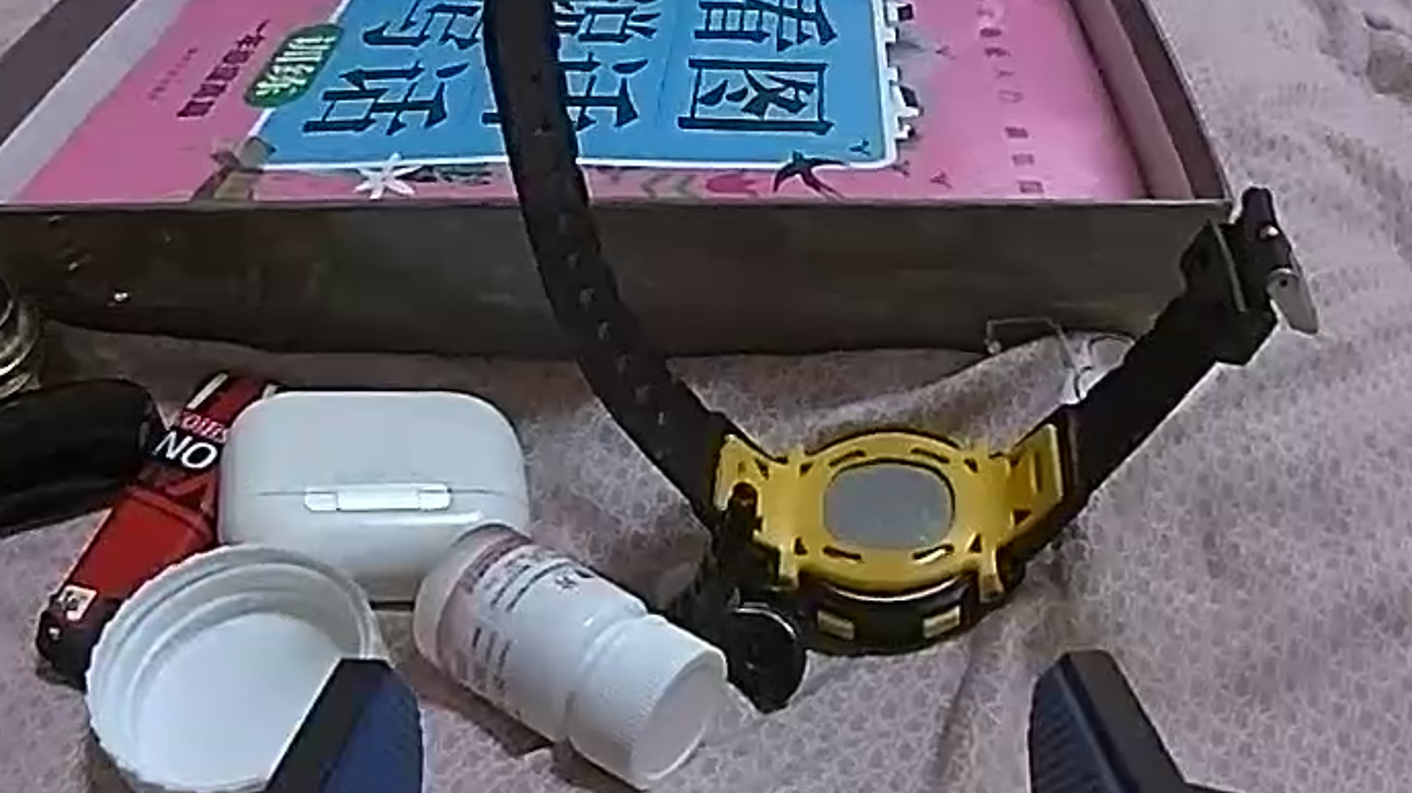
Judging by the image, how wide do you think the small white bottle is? 2.6 cm.
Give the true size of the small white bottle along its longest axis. 5.1 cm.
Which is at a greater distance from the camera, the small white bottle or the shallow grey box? The shallow grey box.
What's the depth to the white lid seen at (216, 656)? 20.0 cm.
